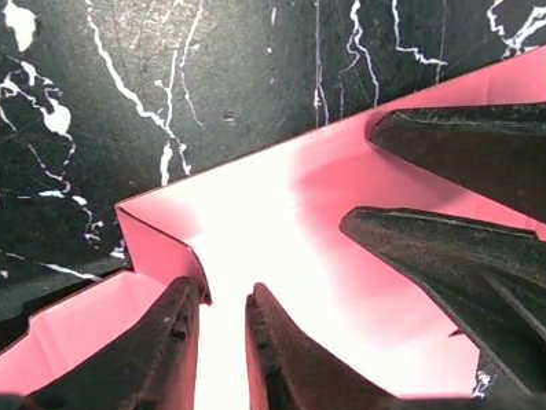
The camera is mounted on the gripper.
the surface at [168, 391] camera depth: 7.7 cm
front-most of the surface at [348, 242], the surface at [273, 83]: the surface at [273, 83]
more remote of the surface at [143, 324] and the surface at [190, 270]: the surface at [190, 270]
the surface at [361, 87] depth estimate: 16.9 cm
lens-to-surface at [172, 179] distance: 15.4 cm
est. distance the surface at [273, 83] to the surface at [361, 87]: 2.9 cm
